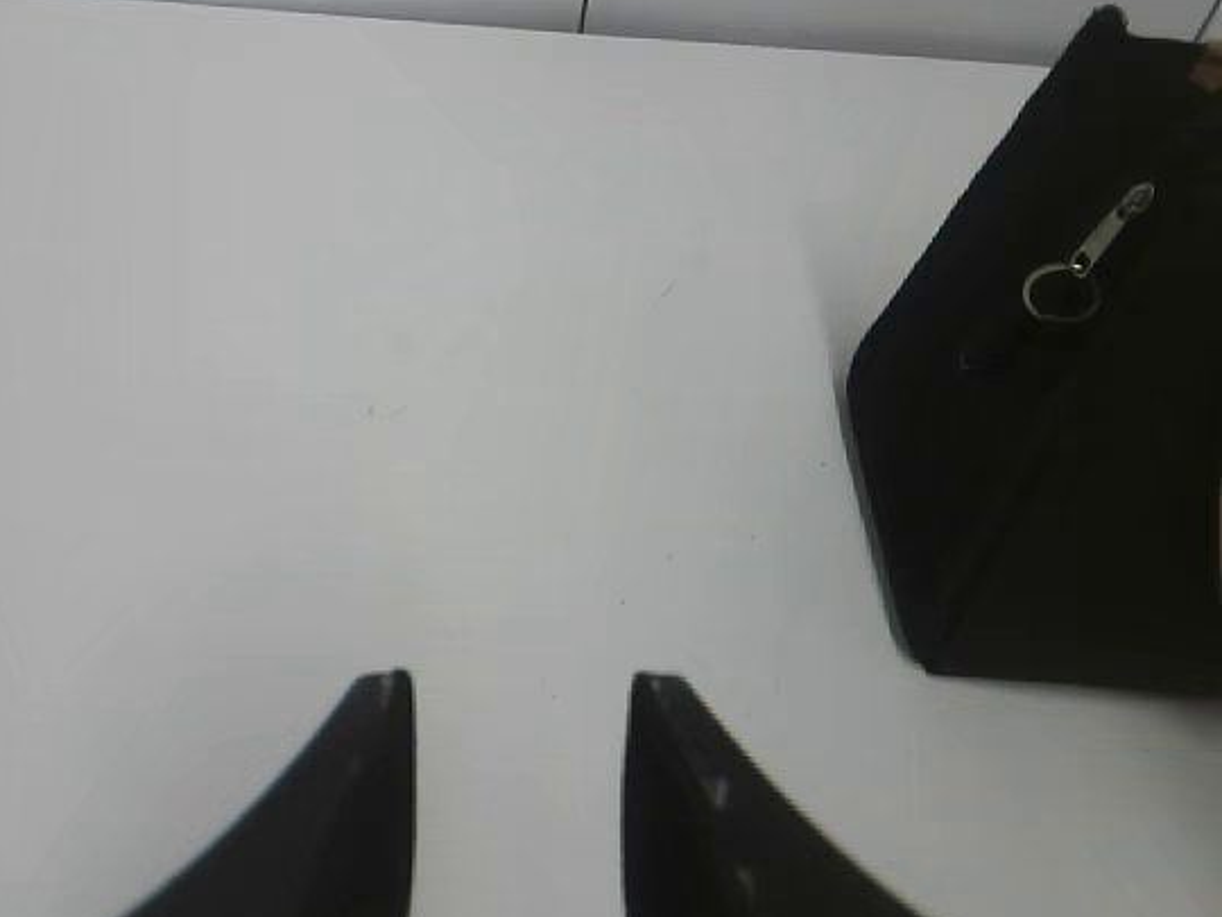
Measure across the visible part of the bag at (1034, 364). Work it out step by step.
True size: about 17.8 cm
Edge pixels: (1034, 96), (1034, 678)
Size in pixels = 678 - 96 = 582 px
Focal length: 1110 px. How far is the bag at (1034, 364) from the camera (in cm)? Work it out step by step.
Distance = focal length * true size / size in pixels = 1110 * 17.8 / 582 = 33.9 cm
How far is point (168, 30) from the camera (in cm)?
58.9
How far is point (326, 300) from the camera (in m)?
0.455
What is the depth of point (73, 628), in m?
0.343
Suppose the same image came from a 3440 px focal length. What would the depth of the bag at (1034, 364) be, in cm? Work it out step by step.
Distance = focal length * true size / size in pixels = 3440 * 17.8 / 582 = 105.2 cm
